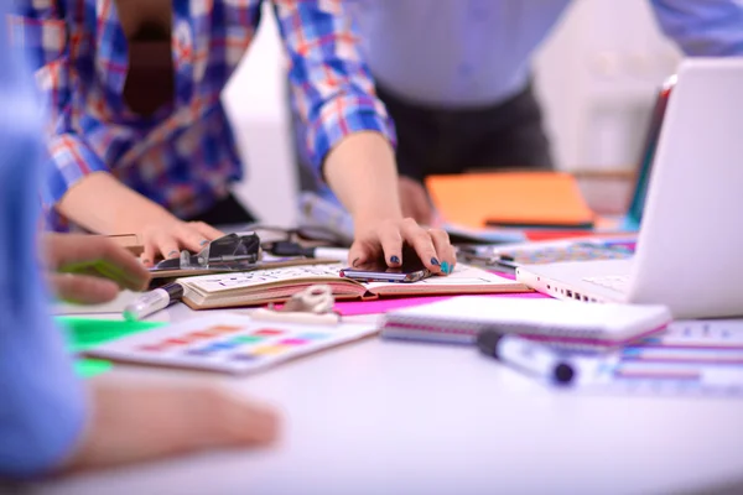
Question: Estimate the camera's range to the notebook page at (540, 316). I need it in inches.
Answer: 31.4 inches.

Question: How far off is the open notebook at (330, 276) from whoever took this picture? I need it in inches.
Answer: 37.6 inches.

Question: Tell me how far into the scene the color sample card at (227, 344) sits, measured from the camera. I need it in inches.
Answer: 30.5 inches.

Question: Looking from the camera, how much further away is the orange folder at (510, 199) than the point at (77, 32)? I need it in inches.
Answer: 10.1 inches.

Question: how far away is the point at (384, 236) from the camera in this shot
I need it in inches.
Answer: 39.7 inches.

Question: Is the point at (98, 204) more than 27 inches from where the picture was taken? Reply YES or NO.
Answer: YES.

Question: What's the distance from my viewpoint to the point at (133, 177)? I need it in inches.
Answer: 54.7 inches.

Question: Estimate how far the point at (384, 236) lies from the notebook page at (540, 316) in the physical scene. I need it in inches.
Answer: 9.6 inches.

